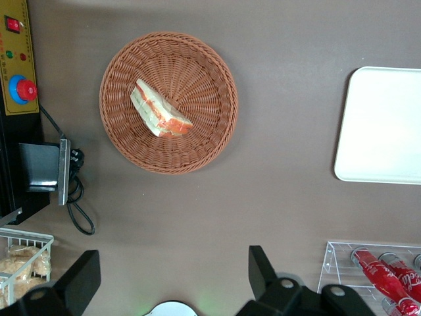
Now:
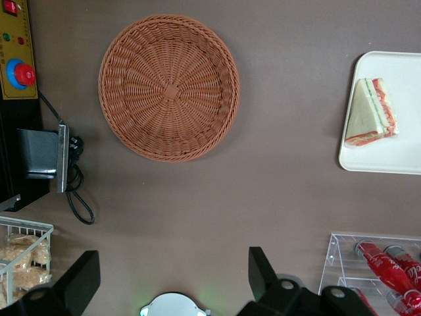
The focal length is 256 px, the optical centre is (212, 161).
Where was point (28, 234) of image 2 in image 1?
[28, 245]
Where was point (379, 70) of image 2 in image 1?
[372, 84]
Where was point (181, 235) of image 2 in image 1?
[180, 244]
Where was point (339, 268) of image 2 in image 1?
[335, 276]
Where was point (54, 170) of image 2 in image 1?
[55, 183]
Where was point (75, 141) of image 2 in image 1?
[76, 153]
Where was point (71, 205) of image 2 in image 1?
[71, 216]
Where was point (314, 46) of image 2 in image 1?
[310, 61]
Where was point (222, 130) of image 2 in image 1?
[220, 143]
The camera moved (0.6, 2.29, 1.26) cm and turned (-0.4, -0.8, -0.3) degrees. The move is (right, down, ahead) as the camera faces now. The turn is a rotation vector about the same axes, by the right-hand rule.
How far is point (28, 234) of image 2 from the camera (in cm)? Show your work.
In image 1: (28, 245)
Lens distortion: small
With the camera's turn undone = (28, 245) rotated by (0.4, 0.8, 0.3) degrees = (33, 241)
Disparity in y = 241 - 234 = 7 px, too small to triangulate
Estimated depth ≈ 67.9 cm
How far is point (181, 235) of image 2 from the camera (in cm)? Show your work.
In image 1: (180, 244)
Lens distortion: small
With the camera's turn undone = (180, 244) rotated by (0.4, 0.8, 0.3) degrees = (183, 242)
Disparity in y = 242 - 235 = 7 px, too small to triangulate
Estimated depth ≈ 67.2 cm
